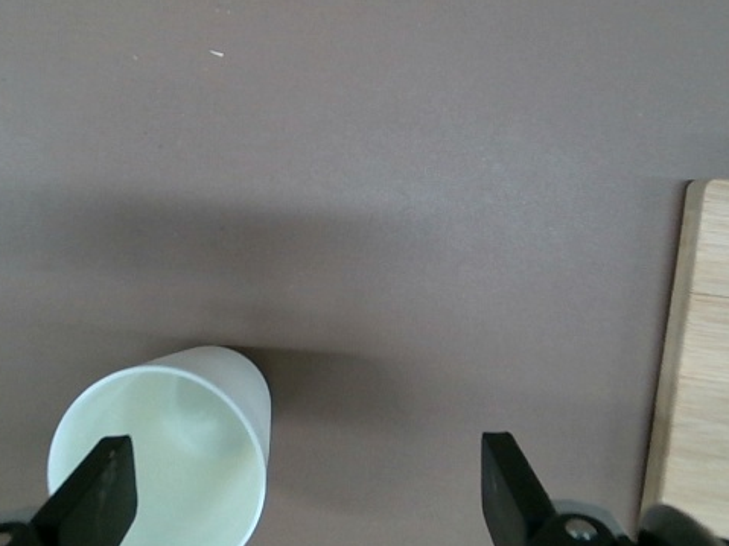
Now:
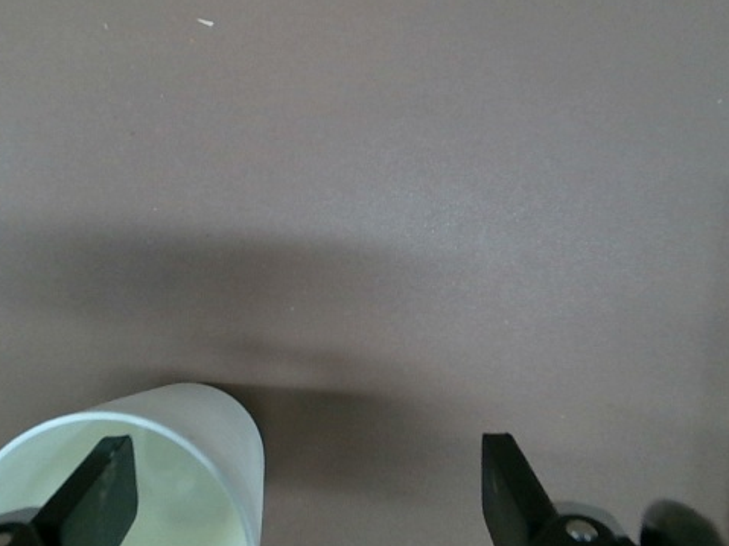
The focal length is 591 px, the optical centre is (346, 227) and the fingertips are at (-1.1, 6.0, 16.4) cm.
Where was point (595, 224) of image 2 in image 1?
[536, 216]
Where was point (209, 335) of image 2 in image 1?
[226, 305]
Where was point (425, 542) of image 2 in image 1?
[401, 469]
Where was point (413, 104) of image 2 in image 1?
[388, 119]
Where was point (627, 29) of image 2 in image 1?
[566, 54]
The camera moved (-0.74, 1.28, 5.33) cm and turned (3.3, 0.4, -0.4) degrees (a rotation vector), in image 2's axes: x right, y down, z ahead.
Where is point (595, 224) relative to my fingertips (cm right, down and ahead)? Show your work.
Match in image 1: (536, 216)
Lens distortion: small
Corrected for the turn = (536, 216) rotated by (-3.3, -0.4, 0.4) degrees = (532, 251)
Shift in x = 532 - 595 = -63 px
Pixels from centre = 532 - 346 = 186 px
Depth = (focal length · move right - pixels from centre · move ahead) / shift = (591 · (-0.74) - 186 · 5.33) / (-63) = (-437.34 - 991.38) / (-63) = -1428.72 / (-63) = 22.7 cm
Right of the camera = (x - centre x) · depth / focal length = (595 - 346) · 22.7 / 591 = 9.6 cm
Down from the camera = (y - centre y) · depth / focal length = (224 - 227) · 22.7 / 591 = -0.1 cm
From the fingertips = (right, down, depth) - fingertips = (9.6, -0.1, 22.7) - (-1.1, 6.0, 16.4) = (10.7, -6.1, 6.3) cm
Between the fingers? no
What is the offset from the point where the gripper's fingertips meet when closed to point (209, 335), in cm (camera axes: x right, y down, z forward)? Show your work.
Match in image 1: (226, 305)
Lens distortion: small
Corrected for the turn = (226, 305) rotated by (-3.3, -0.4, 0.4) degrees = (220, 339)
Shift in x = 220 - 209 = 11 px
Pixels from centre = 220 - 346 = -126 px
Depth = (focal length · move right - pixels from centre · move ahead) / shift = (591 · (-0.74) - (-126) · 5.33) / 11 = (-437.34 - (-671.58)) / 11 = 234.24 / 11 = 21.3 cm
Right of the camera = (x - centre x) · depth / focal length = (209 - 346) · 21.3 / 591 = -4.9 cm
Down from the camera = (y - centre y) · depth / focal length = (335 - 227) · 21.3 / 591 = 3.9 cm
From the fingertips = (right, down, depth) - fingertips = (-4.9, 3.9, 21.3) - (-1.1, 6.0, 16.4) = (-3.8, -2.1, 4.9) cm
Between the fingers? no
